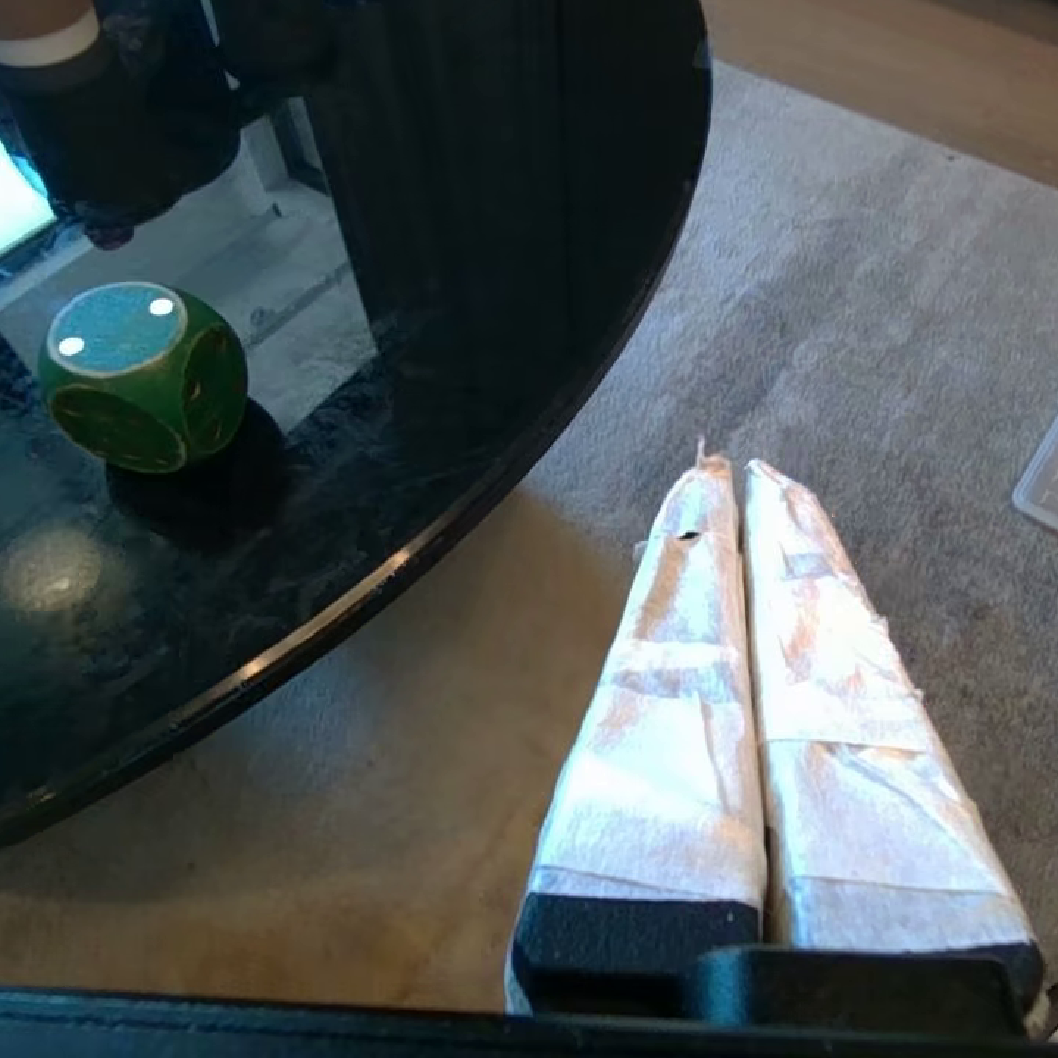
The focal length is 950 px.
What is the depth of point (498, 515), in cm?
87.5
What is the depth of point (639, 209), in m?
0.445
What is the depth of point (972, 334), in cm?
102.2
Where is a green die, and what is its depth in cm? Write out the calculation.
Pixel: (144, 354)
Endpoints: (142, 282), (142, 470)
Span in pixels = 470 − 282 = 188 px
Physical span ≈ 6.6 cm
Distance from the camera = focal length × physical span ÷ span in pixels = 950 × 6.6 ÷ 188 = 33.4 cm
